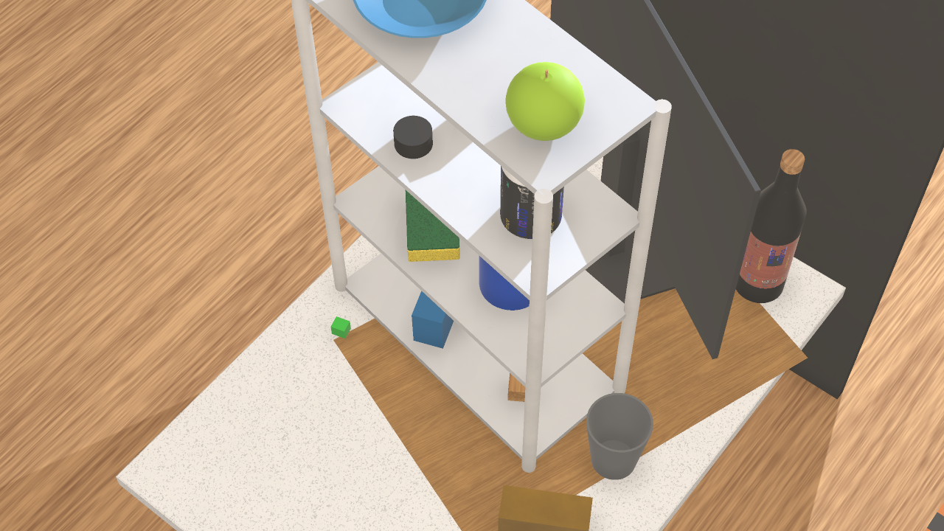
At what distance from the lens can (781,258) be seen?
2093 millimetres

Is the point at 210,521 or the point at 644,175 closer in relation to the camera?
the point at 644,175

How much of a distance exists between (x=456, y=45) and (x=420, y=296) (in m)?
0.550

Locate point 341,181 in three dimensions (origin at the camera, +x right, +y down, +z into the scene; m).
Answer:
(-0.277, -0.177, 3.102)

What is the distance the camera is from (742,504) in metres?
2.679

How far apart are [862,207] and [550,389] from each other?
0.647 meters

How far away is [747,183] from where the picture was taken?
66.41 inches

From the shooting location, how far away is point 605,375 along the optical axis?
2.109 m

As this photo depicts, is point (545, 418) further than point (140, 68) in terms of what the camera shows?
No

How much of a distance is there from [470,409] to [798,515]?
2.841 feet

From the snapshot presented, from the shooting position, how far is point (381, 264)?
7.285 ft

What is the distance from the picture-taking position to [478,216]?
1761 millimetres

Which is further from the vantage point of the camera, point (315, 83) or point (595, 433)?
point (595, 433)

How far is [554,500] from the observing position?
76.59 inches

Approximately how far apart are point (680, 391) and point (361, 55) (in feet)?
4.820

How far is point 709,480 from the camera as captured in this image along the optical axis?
2706 millimetres

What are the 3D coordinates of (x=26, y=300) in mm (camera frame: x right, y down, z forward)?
(-894, 70, 2939)
